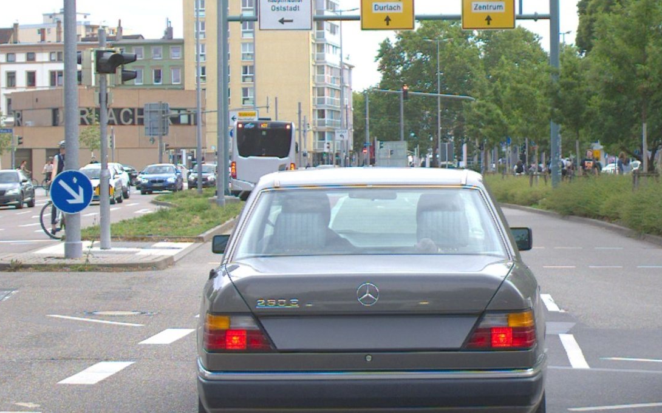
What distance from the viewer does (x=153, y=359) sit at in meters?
15.2

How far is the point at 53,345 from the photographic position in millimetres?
16057

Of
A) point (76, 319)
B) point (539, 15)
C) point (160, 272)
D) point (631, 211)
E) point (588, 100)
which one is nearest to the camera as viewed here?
point (76, 319)

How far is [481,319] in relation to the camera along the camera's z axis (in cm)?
886

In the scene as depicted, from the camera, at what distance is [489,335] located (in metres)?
8.93

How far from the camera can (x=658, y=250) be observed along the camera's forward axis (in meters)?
34.1

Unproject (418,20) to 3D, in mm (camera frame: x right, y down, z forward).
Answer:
(2797, -5937, 66681)

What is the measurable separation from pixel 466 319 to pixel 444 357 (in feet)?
0.68

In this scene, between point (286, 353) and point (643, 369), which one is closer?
point (286, 353)

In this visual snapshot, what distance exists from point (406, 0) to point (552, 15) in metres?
4.76

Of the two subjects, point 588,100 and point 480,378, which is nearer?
point 480,378

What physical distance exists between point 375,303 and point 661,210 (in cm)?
3084

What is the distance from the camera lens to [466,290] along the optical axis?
29.1 feet

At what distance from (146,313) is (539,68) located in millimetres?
55397

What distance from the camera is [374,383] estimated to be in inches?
351

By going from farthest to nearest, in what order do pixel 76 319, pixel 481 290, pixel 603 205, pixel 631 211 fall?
pixel 603 205
pixel 631 211
pixel 76 319
pixel 481 290

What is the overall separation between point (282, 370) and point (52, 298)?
12.4 m

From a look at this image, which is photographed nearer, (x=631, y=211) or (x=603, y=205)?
(x=631, y=211)

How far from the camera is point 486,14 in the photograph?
6681 centimetres

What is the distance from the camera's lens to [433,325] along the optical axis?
8.89m

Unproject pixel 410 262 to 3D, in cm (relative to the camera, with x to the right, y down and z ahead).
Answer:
(41, 29, 1077)

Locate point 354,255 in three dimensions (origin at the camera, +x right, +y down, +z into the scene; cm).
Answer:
(13, 26, 1100)

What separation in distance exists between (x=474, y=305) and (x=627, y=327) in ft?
32.7
